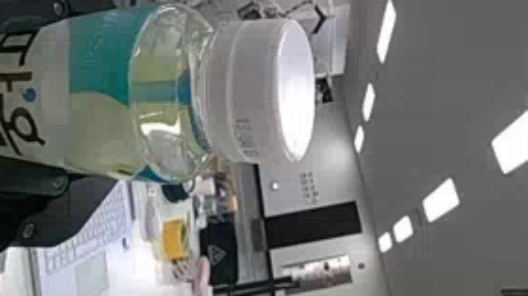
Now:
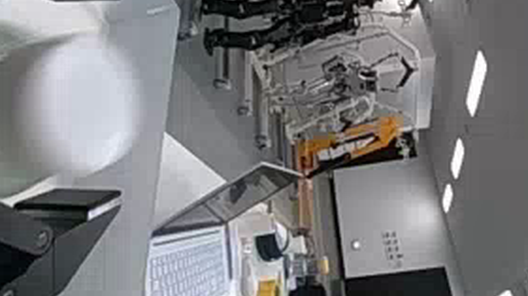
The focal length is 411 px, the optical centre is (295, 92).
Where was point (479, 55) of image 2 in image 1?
[389, 4]
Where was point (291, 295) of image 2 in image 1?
[201, 232]
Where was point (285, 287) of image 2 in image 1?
[195, 226]
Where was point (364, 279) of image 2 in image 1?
[282, 217]
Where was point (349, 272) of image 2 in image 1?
[268, 211]
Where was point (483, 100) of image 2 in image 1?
[392, 48]
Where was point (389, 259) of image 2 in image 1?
[305, 197]
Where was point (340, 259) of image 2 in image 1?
[260, 200]
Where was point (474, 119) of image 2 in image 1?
[383, 66]
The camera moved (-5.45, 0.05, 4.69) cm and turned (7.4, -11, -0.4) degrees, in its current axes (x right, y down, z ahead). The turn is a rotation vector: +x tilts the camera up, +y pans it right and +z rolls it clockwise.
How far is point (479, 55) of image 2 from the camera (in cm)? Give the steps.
In image 1: (389, 4)
Lens distortion: small
Corrected for the turn = (389, 4) rotated by (-7.4, 11, 0.4) degrees = (475, 56)
Shift in x = 475 − 479 = -4 px, too small to triangulate
Depth by eye ≈ 510.1 cm
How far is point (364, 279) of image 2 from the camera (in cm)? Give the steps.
In image 1: (282, 217)
Lens distortion: small
Corrected for the turn = (282, 217) rotated by (-7.4, 11, 0.4) degrees = (362, 280)
Shift in x = 362 − 364 = -2 px, too small to triangulate
Depth by eye ≈ 835.6 cm
